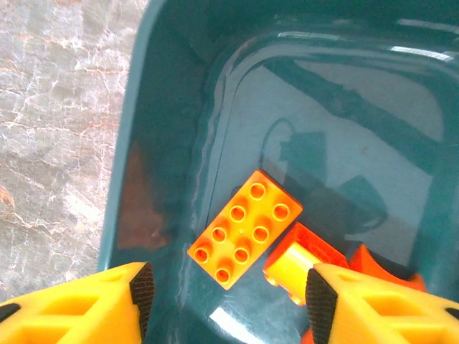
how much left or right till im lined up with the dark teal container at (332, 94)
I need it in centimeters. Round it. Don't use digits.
Right five centimetres

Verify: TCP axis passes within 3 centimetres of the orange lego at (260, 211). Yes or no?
Yes

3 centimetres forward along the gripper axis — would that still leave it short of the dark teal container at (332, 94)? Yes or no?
Yes

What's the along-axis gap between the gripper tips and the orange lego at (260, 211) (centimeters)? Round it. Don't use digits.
Six centimetres

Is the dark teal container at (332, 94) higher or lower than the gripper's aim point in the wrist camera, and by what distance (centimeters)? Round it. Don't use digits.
Up four centimetres

